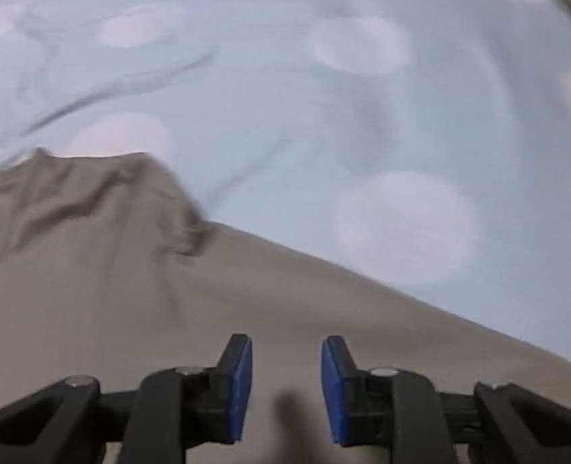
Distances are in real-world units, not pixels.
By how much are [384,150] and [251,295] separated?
0.117 meters

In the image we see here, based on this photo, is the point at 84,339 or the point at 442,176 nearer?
the point at 84,339

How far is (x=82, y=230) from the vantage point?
27.0 cm

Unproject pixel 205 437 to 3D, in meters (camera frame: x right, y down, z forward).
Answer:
(-0.015, 0.040, 0.092)

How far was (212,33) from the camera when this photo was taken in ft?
1.203

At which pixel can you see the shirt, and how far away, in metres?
[26, 300], 0.249 metres

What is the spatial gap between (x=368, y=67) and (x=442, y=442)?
0.297 m

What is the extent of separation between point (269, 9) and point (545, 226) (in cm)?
26.4

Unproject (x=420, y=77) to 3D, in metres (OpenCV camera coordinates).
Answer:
(0.089, -0.102, 0.319)

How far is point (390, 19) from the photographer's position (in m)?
0.357

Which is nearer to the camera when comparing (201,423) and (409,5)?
(201,423)

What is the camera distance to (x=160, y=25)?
0.382 metres

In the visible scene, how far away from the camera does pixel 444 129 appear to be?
0.292 m

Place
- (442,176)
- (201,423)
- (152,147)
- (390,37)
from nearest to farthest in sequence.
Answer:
1. (201,423)
2. (442,176)
3. (152,147)
4. (390,37)

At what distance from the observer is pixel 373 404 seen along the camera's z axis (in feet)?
0.304

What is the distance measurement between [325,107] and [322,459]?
0.207 meters

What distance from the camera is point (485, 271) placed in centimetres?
24.0

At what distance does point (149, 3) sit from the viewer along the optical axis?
1.327ft
